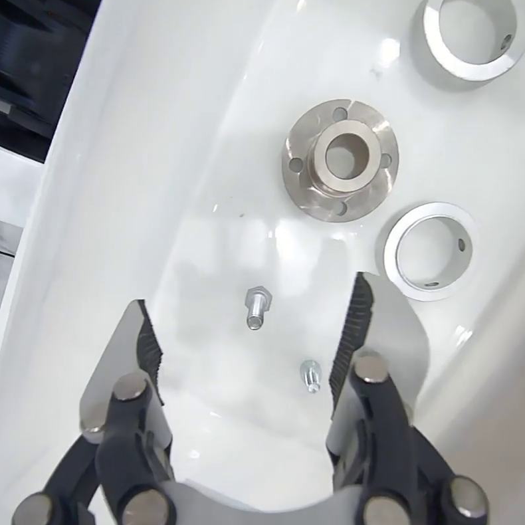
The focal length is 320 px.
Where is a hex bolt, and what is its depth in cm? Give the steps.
Location: (257, 299)
Edges: (258, 286), (258, 329)
Apparent size = 329 - 286 = 43 px
True size ≈ 2.4 cm
Depth = focal length · true size / apparent size = 320 · 2.4 / 43 = 17.9 cm
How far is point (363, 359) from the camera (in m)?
0.087
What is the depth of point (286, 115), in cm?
15.5
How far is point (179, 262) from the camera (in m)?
0.176
